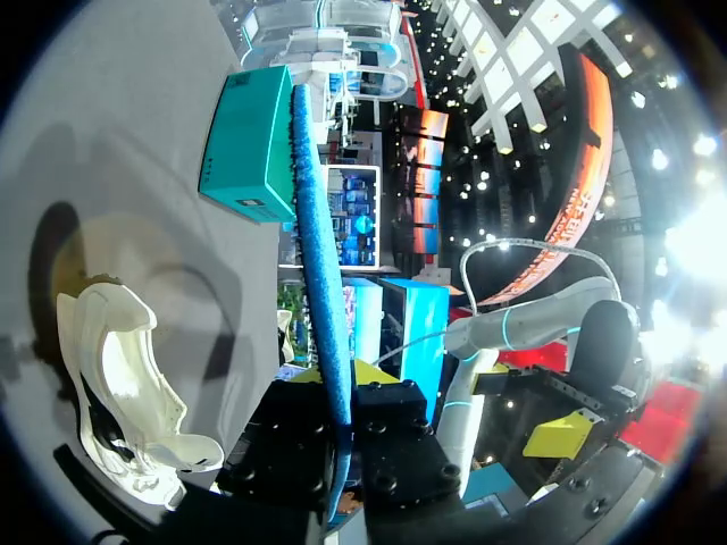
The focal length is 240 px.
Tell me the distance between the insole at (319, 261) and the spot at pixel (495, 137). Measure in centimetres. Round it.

Roughly 561 cm in a straight line.

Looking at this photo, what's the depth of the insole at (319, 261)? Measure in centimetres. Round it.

Close to 6 cm.

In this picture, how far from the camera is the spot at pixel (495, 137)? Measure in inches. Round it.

I'd say 153 in.

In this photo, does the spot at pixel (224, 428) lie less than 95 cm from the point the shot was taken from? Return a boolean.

True

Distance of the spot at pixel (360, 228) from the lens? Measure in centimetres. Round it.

It's 605 cm away.

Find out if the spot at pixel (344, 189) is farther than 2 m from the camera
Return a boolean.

True

